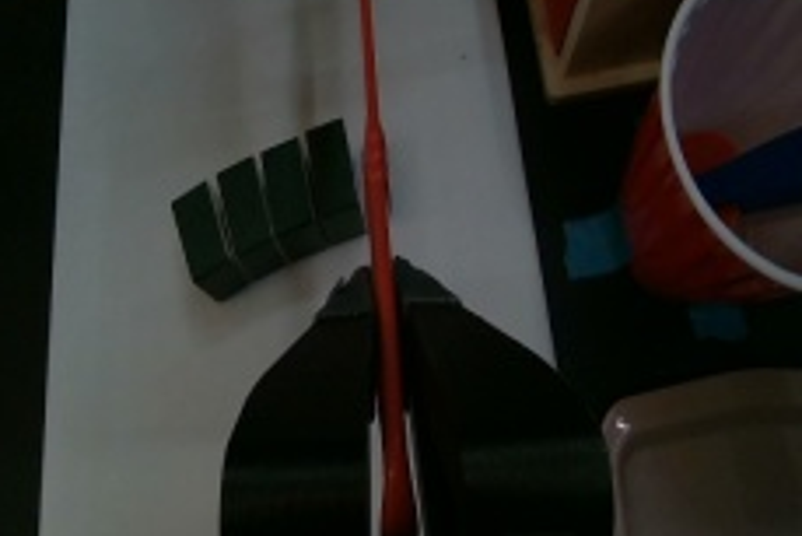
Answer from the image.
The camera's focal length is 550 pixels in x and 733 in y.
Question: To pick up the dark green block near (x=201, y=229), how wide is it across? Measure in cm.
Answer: 1.8

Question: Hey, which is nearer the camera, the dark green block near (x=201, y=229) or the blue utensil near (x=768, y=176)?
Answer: blue utensil

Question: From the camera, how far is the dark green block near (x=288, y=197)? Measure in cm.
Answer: 26.9

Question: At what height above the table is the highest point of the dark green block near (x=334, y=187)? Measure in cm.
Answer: 4.0

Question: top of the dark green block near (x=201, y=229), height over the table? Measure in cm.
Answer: 4.1

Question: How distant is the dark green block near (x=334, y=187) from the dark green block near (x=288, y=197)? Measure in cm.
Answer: 2.3

